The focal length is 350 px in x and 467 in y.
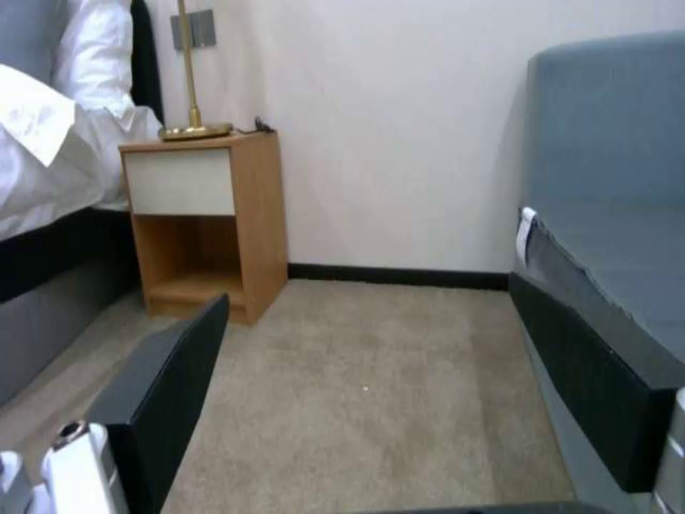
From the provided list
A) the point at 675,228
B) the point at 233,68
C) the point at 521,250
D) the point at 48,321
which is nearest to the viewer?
the point at 675,228

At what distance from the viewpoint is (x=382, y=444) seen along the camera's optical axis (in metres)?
0.70

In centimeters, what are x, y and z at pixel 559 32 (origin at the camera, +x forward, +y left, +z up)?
(99.5, -62.2, 47.1)

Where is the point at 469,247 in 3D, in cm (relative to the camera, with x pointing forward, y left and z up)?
(119.9, -43.4, 1.3)

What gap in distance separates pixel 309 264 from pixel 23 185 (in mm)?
840

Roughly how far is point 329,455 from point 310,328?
16.39 inches

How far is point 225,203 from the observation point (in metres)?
1.02

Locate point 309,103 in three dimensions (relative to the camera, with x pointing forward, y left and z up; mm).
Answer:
(1225, 114, 388)

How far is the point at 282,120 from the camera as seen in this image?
126.3 cm

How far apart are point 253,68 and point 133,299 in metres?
0.78

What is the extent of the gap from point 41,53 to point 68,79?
0.268 ft

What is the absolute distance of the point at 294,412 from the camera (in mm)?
788

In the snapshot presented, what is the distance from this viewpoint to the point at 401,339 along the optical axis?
997 mm

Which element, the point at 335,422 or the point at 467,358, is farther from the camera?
the point at 467,358

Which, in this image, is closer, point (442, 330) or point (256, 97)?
point (442, 330)

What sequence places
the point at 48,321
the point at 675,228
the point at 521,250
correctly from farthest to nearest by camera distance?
1. the point at 48,321
2. the point at 521,250
3. the point at 675,228

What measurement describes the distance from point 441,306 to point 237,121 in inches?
34.72

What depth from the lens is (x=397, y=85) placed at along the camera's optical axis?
113.8cm

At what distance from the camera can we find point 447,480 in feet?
2.04

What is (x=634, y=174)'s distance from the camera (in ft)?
2.83

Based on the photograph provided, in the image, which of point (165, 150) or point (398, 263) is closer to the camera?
point (165, 150)

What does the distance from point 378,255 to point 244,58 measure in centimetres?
71.4

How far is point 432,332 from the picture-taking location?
102.3 centimetres
